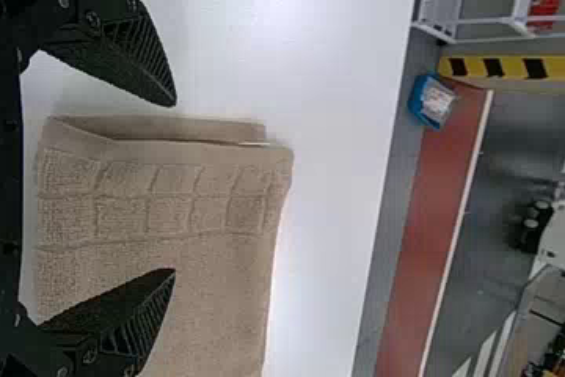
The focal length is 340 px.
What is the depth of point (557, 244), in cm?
402.6
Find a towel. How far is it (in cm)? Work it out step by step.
Position in the image: (162, 189)
Opposite edges: (38, 240), (273, 253)
Size in pixels = sqrt((273 - 38)^2 + (253 - 240)^2) = 235 px
True size ≈ 16.3 cm
Depth = focal length * true size / size in pixels = 340 * 16.3 / 235 = 23.6 cm
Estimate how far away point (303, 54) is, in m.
0.289
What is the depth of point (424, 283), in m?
2.641
